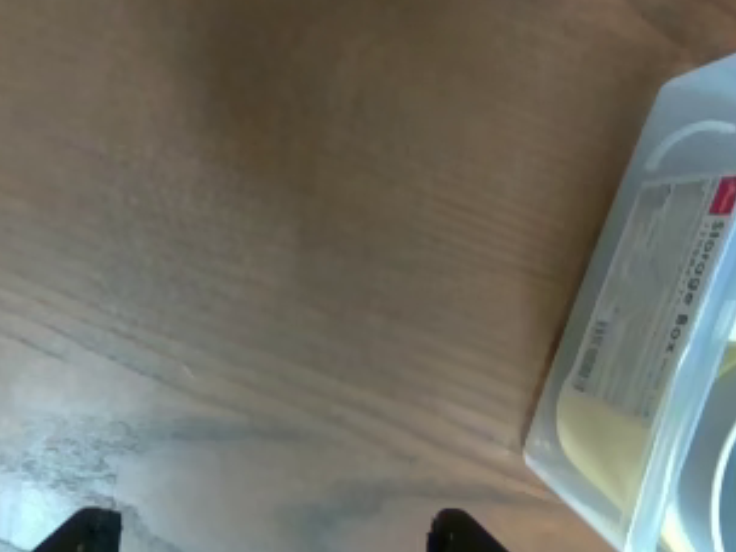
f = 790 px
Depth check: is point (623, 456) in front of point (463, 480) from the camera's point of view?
yes
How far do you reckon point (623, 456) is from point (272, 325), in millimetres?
approximately 126 millimetres
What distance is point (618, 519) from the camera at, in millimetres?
approximately 222 millimetres
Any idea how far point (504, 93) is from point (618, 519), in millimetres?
approximately 160 millimetres
